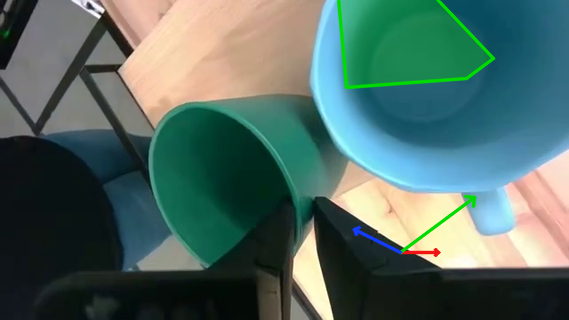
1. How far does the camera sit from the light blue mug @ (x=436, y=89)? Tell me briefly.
Looks like 17.0 centimeters.
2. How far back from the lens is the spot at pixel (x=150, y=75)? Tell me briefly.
25.5 centimeters from the camera.
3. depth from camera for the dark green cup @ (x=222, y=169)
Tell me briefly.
Roughly 16.3 centimeters.
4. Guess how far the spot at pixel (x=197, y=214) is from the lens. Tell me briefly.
It's roughly 14.3 centimeters from the lens.
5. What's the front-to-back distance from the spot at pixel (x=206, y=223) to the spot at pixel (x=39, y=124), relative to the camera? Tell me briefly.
The gap is 169.9 centimeters.
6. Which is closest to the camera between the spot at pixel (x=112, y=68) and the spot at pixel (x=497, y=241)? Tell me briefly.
The spot at pixel (x=112, y=68) is nearer.
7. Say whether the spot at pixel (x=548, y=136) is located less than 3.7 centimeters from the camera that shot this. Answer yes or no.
no
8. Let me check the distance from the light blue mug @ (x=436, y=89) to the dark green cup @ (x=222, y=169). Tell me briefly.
Approximately 13.3 centimeters.
